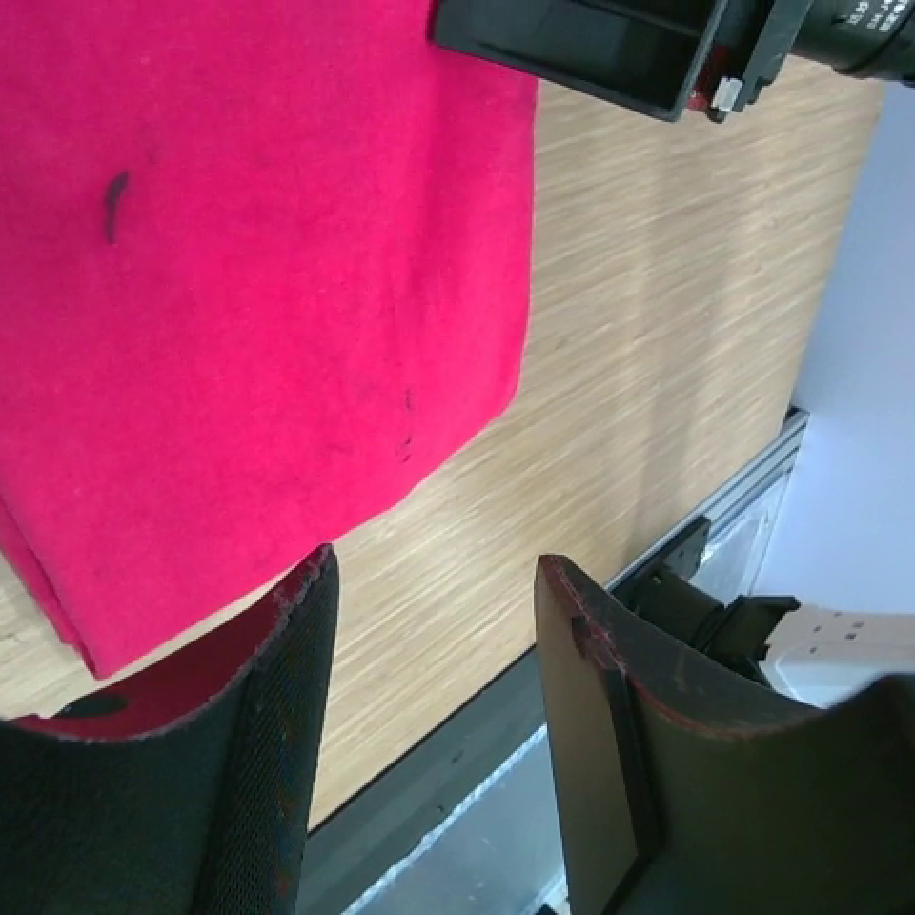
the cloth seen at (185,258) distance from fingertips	121 millimeters.
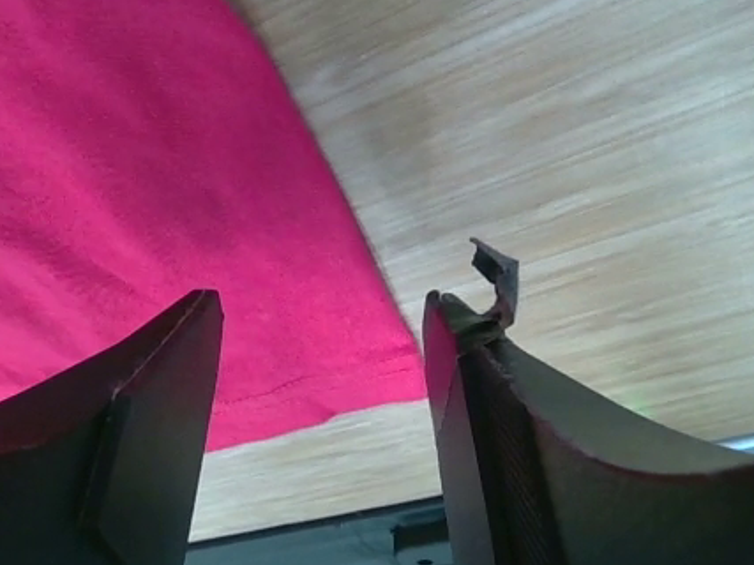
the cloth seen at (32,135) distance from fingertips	69 millimeters.
